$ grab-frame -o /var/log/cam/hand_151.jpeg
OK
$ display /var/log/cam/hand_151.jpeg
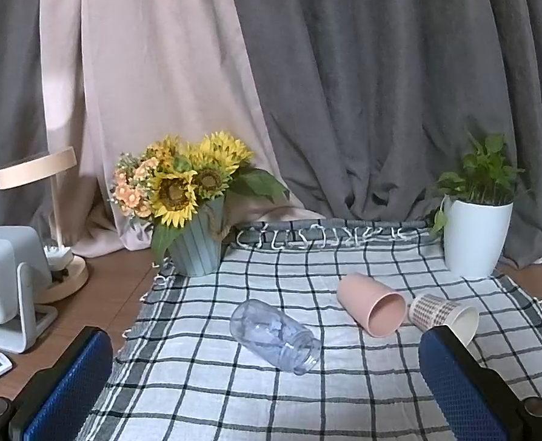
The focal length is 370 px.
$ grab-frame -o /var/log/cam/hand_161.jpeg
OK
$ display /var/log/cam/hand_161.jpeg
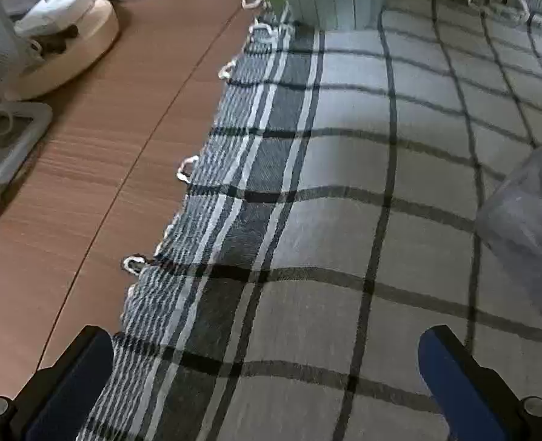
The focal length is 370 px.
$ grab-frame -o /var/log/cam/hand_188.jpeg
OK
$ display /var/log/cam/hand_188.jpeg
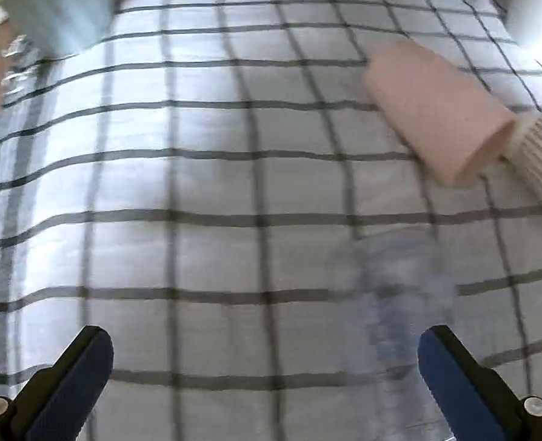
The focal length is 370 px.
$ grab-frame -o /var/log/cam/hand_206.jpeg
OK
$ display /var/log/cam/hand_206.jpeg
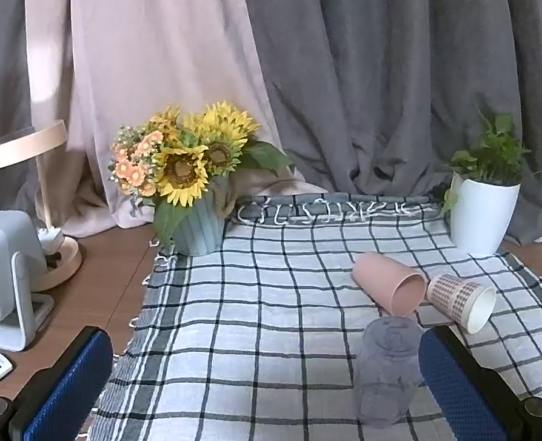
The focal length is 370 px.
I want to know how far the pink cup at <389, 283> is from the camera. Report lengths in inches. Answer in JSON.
{"result_in": 20.1}

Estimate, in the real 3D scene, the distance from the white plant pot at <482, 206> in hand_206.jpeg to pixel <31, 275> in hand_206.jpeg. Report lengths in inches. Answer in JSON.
{"result_in": 30.9}

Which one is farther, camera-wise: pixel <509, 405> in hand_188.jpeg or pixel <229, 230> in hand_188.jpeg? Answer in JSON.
{"result": "pixel <229, 230> in hand_188.jpeg"}

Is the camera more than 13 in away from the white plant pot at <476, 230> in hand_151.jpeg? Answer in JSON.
{"result": true}

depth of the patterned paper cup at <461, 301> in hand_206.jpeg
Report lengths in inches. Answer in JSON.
{"result_in": 18.6}

